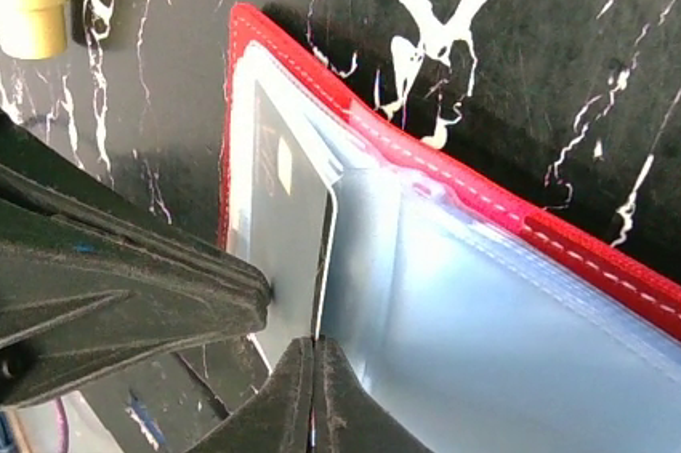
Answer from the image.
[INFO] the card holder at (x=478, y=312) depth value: 4.9 inches
